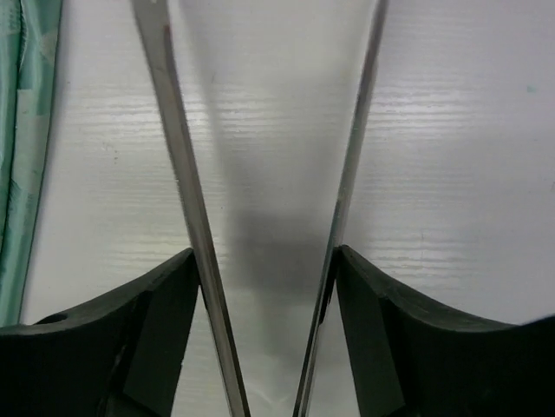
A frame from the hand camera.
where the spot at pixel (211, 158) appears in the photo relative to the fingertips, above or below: Above.
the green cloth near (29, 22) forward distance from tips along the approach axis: 88 millimeters.
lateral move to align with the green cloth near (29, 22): Left by 110 millimeters.
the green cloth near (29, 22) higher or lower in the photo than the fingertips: Higher.
